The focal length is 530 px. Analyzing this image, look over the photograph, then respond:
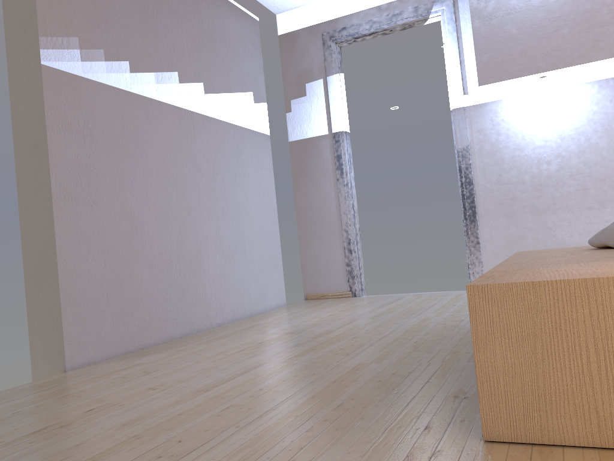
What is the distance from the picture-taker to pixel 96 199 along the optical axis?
2471mm

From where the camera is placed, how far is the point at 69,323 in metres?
2.27

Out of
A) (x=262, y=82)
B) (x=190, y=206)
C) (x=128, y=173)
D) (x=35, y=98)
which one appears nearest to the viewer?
(x=35, y=98)

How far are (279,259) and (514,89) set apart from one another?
6.71 feet

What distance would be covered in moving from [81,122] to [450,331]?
6.22 ft

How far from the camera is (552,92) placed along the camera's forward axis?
3552 millimetres

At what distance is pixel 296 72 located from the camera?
4.36 metres

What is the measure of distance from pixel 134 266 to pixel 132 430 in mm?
1418

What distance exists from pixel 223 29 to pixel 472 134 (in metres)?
1.89

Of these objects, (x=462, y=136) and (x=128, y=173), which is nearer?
(x=128, y=173)

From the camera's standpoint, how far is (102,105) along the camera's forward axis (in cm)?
257

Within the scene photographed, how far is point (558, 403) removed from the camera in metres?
0.98

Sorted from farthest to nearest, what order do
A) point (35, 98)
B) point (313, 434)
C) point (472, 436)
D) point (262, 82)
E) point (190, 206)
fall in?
point (262, 82)
point (190, 206)
point (35, 98)
point (313, 434)
point (472, 436)

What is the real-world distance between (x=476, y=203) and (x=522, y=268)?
2513 millimetres

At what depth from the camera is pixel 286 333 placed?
2678mm

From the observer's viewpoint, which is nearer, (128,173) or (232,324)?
(128,173)

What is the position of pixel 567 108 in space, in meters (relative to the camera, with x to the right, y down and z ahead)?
(1.72, -0.80, 3.52)

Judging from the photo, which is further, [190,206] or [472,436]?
[190,206]

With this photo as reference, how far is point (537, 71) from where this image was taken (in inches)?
133

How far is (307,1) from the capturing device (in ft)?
14.0

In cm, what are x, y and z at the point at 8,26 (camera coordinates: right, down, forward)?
(-133, -90, 236)

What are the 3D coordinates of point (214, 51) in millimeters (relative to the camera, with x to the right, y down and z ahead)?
(-611, -1177, 3508)

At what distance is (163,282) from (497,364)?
2127 millimetres
